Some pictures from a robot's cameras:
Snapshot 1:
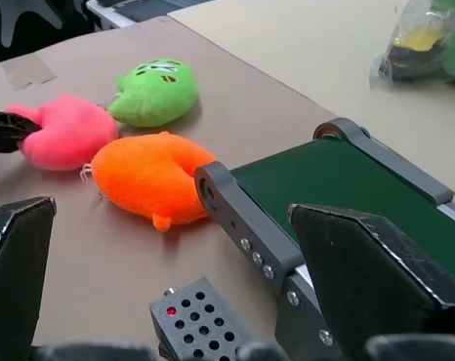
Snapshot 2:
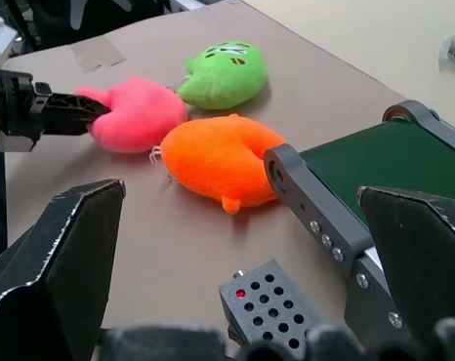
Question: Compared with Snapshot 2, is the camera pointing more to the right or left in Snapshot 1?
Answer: right

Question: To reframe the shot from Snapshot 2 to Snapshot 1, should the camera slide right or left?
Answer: right

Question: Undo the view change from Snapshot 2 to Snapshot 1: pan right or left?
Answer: left

